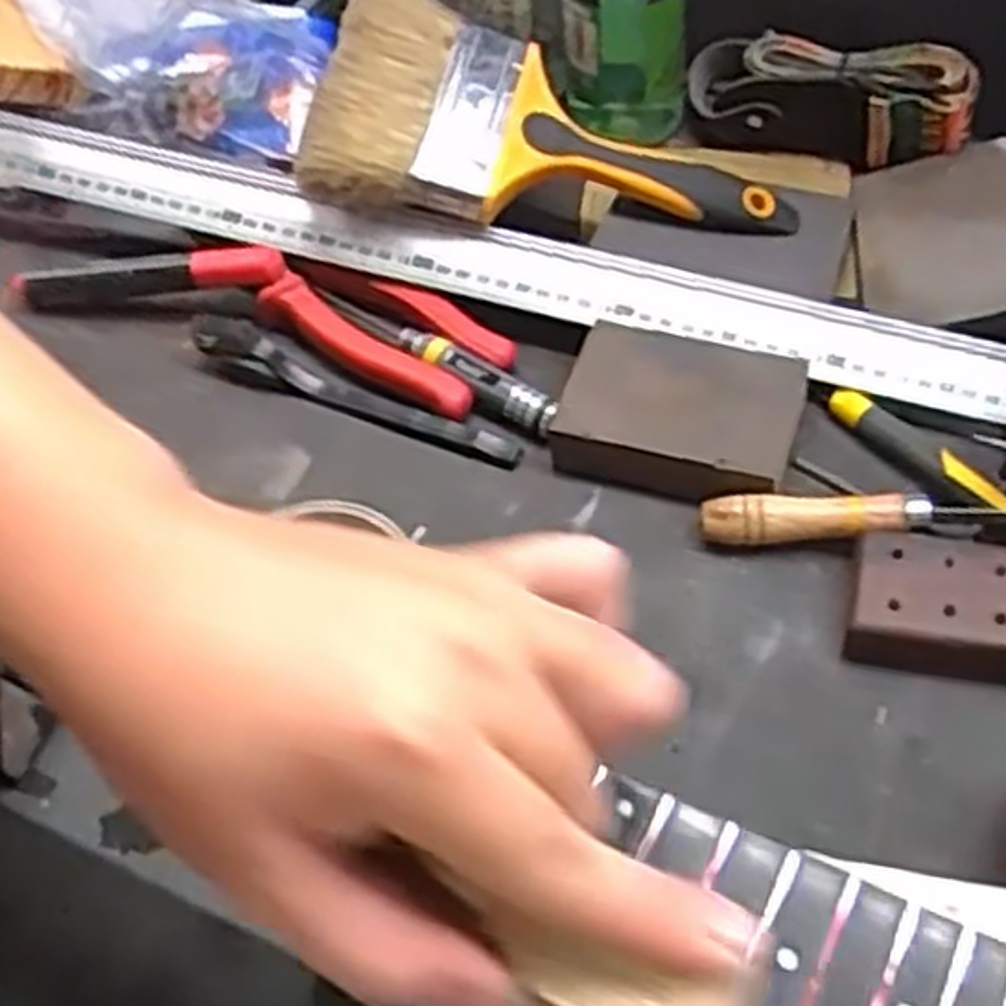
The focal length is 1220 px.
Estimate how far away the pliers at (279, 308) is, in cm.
57.6
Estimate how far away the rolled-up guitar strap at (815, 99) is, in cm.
64.1
